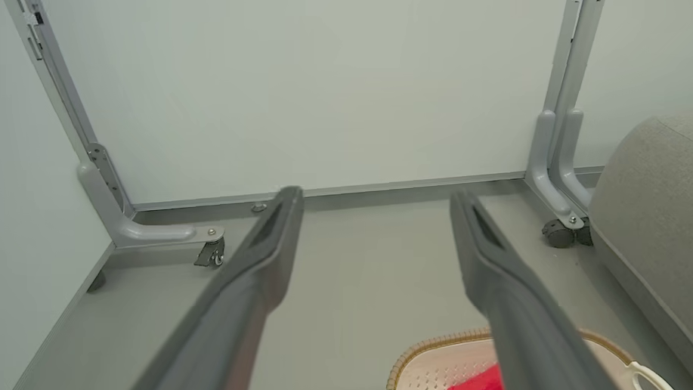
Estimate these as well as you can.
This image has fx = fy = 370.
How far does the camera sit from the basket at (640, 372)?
15 inches
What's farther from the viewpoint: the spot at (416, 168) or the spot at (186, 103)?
The spot at (416, 168)
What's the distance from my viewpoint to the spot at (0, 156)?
20 inches
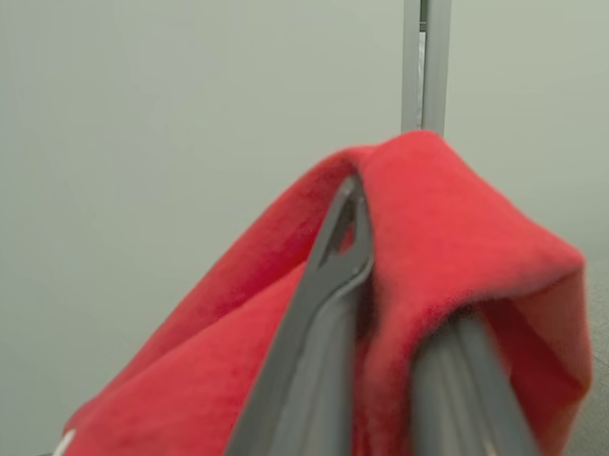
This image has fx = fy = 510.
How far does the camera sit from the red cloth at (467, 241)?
3 inches
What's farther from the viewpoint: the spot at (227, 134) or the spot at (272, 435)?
The spot at (227, 134)
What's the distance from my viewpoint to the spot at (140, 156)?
28 inches
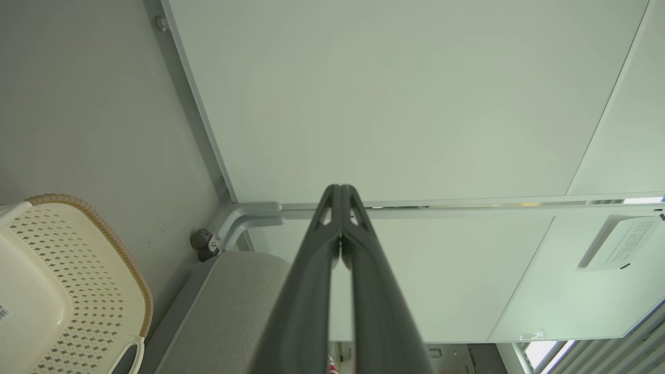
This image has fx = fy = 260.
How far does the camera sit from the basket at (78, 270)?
16 inches
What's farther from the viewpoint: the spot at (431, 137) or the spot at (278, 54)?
The spot at (431, 137)
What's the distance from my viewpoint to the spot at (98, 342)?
15 inches
